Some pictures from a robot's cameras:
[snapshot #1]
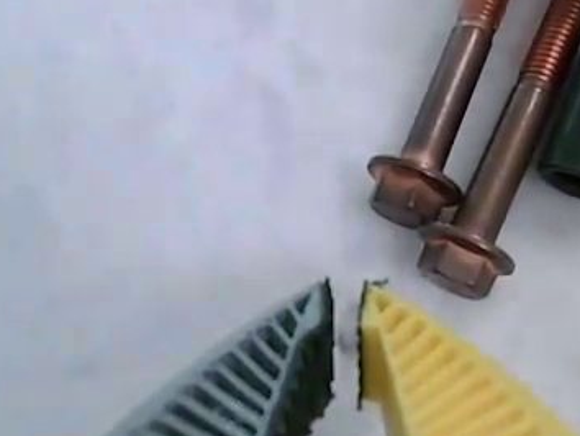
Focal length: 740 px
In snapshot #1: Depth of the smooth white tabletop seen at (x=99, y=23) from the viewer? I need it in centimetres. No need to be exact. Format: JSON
{"answer_cm": 20}
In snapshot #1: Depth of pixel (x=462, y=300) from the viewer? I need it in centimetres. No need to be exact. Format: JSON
{"answer_cm": 15}
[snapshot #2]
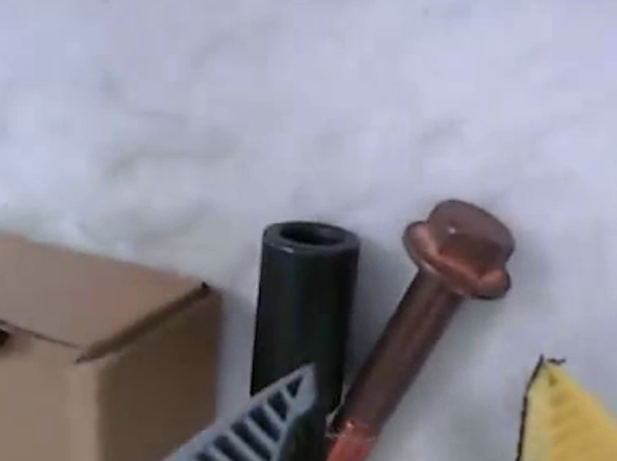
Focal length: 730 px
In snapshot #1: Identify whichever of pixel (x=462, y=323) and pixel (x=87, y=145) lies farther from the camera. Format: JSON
{"answer": "pixel (x=87, y=145)"}
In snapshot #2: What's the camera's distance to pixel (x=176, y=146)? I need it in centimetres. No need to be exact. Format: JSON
{"answer_cm": 16}
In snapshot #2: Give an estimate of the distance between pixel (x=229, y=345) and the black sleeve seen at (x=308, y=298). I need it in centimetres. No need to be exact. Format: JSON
{"answer_cm": 3}
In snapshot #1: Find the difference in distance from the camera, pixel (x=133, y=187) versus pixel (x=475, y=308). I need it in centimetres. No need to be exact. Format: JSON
{"answer_cm": 3}
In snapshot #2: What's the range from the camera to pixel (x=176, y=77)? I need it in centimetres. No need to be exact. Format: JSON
{"answer_cm": 15}
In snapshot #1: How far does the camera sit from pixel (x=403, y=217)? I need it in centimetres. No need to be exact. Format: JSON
{"answer_cm": 15}
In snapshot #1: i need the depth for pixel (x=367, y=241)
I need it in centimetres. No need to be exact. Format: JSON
{"answer_cm": 16}
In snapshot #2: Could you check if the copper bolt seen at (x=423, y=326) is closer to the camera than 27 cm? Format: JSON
{"answer": true}
